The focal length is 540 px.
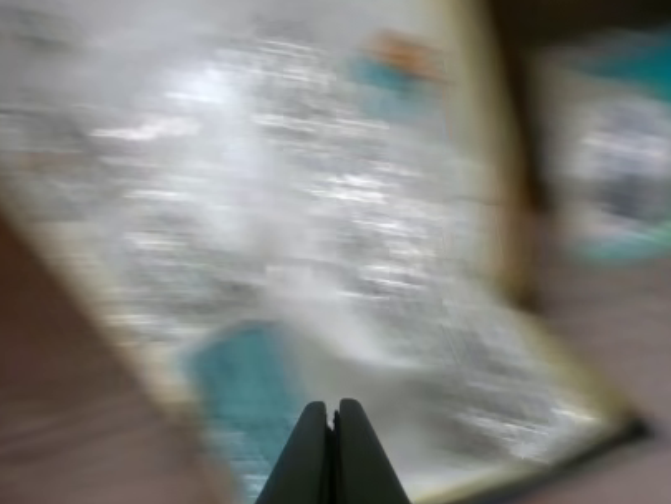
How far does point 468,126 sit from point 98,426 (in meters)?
0.163

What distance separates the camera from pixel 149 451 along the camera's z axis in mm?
201

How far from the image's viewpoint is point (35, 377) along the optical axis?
0.184 meters

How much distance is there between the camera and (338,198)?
154 mm

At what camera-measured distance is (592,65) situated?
11.8 cm

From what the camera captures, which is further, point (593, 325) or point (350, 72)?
point (593, 325)

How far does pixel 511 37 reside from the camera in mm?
136

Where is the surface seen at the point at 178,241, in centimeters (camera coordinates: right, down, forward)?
(-4.7, -0.3, 16.0)

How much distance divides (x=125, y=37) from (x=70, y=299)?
8.4 cm

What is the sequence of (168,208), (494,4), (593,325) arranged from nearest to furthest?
(494,4), (168,208), (593,325)

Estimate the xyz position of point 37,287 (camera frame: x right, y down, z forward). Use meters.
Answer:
(-0.093, 0.011, 0.168)

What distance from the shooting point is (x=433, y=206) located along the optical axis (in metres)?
0.156

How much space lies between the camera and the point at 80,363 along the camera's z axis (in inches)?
7.16

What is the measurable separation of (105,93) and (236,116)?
3.5 centimetres

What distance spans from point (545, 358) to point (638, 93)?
0.319 feet

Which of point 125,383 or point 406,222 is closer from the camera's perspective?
point 406,222

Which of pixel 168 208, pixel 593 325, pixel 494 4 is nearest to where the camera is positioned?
pixel 494 4

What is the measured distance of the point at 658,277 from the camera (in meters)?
0.169

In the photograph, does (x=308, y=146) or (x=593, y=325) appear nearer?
(x=308, y=146)

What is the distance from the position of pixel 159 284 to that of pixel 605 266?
139 mm

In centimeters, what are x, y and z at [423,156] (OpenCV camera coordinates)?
(2.5, -2.7, 15.0)

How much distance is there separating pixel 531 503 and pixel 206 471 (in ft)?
0.425

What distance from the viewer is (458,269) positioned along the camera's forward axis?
0.167m
